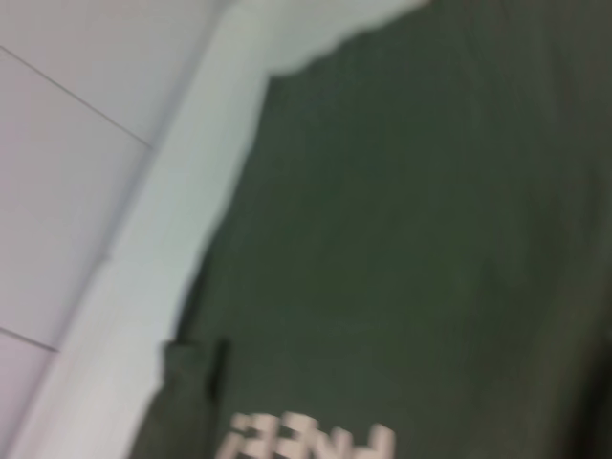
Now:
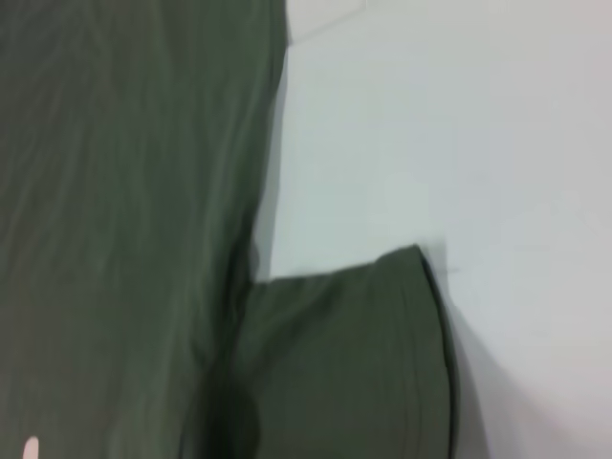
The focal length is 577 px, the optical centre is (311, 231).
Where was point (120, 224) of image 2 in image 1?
[486, 252]
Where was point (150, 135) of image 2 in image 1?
[522, 167]
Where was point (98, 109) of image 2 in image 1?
[461, 134]
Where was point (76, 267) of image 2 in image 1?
[438, 285]
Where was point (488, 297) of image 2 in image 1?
out of view
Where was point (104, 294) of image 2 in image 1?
[469, 317]
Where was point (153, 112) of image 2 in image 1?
[526, 144]
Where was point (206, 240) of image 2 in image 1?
[595, 290]
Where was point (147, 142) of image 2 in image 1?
[519, 174]
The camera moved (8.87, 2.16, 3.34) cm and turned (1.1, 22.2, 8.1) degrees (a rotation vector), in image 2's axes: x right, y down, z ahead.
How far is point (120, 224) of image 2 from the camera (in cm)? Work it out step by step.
Match in image 1: (486, 252)
Lens distortion: small
Corrected for the turn = (486, 252) rotated by (-1.1, -22.2, -8.1) degrees = (260, 254)
Disparity in x = 260 - 120 = 140 px
Pixels from centre = 260 - 311 = -51 px
Depth = (focal length * move right - pixels from centre * move ahead) / disparity = (577 * 8.87 - (-51) * 3.34) / 140 = (5117.99 - (-170.34)) / 140 = 5288.33 / 140 = 37.8 cm
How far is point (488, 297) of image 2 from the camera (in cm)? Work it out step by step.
Match in image 1: out of view, so can't triangulate
Depth by eye ~ 24.5 cm
